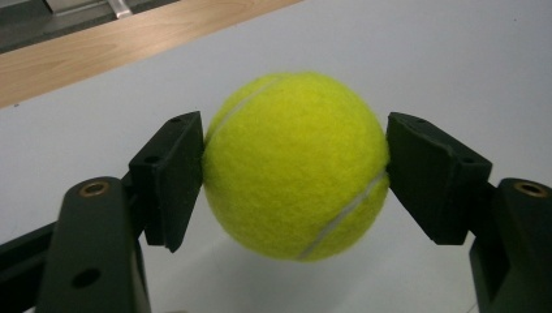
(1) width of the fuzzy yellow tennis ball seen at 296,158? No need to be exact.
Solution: 7 cm
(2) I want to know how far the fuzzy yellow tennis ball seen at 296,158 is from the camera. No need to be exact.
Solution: 9 cm
